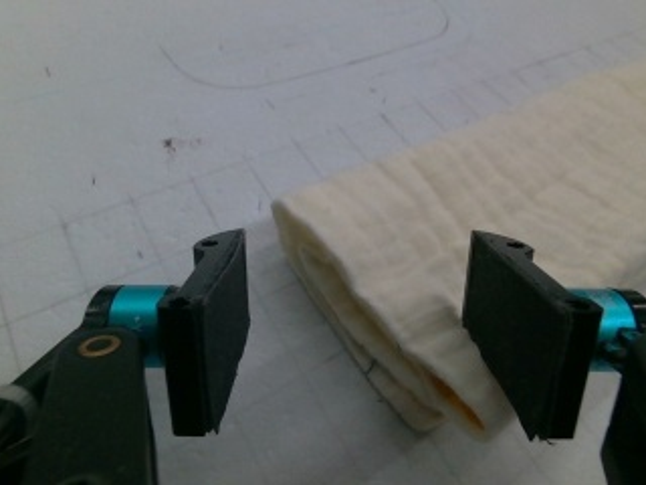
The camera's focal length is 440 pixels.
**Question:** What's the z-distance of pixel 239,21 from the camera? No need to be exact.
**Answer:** About 0.19m.

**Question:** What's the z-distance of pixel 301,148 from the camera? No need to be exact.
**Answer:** About 0.16m.

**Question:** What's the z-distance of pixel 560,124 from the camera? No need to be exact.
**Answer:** About 0.16m.

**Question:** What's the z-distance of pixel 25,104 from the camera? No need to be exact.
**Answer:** About 0.15m.

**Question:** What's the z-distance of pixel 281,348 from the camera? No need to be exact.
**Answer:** About 0.12m.

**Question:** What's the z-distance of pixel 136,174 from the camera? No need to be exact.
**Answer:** About 0.14m.

